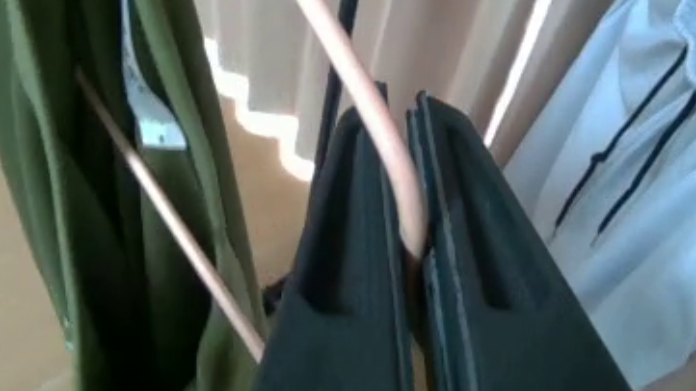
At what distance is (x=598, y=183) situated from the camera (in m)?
0.506

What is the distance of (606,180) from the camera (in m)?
0.496

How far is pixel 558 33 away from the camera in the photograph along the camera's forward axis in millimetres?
769

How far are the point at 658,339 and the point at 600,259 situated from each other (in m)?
0.077

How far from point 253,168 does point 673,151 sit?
112.2 centimetres

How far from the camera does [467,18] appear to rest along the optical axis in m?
0.918

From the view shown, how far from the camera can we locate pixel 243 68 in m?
1.351

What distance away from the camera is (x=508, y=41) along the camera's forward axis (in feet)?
2.781

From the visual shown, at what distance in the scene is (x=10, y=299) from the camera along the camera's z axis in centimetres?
121.2

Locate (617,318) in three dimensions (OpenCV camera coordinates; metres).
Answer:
(0.170, 0.077, 0.399)

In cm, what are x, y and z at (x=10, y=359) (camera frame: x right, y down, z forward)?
(-60.1, 29.1, 115.0)

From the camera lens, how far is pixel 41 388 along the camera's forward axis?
1.129 meters

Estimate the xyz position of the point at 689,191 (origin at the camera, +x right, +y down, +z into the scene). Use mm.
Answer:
(195, -2, 356)

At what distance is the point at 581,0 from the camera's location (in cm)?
72.9
